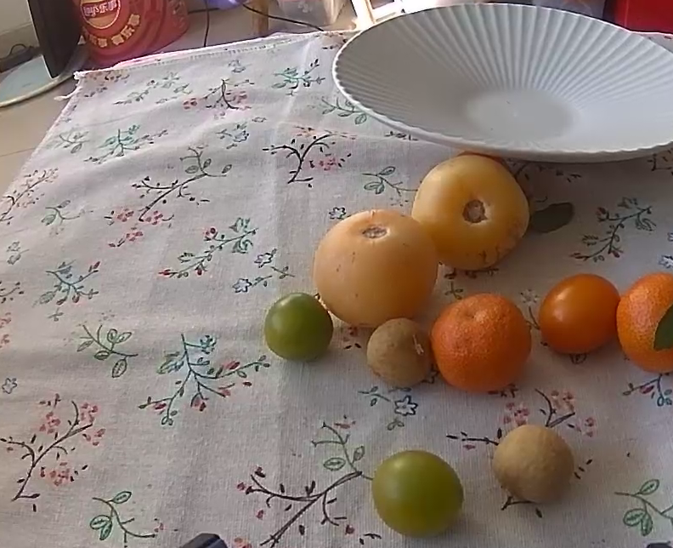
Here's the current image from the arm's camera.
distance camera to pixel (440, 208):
26.9 cm
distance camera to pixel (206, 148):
38.1 cm
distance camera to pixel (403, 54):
38.3 cm
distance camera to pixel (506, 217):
26.6 cm
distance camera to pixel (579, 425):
22.2 cm
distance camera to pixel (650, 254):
27.2 cm
